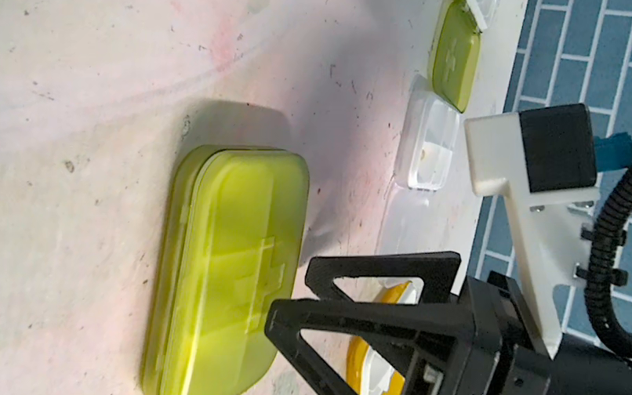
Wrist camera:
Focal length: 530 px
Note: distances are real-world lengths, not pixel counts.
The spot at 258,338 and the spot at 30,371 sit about 9.8 centimetres from each other.
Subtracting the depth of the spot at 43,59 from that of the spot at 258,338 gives 10.3 centimetres.
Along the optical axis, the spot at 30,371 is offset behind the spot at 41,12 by 2.9 centimetres.
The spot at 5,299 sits 14.6 centimetres from the camera.
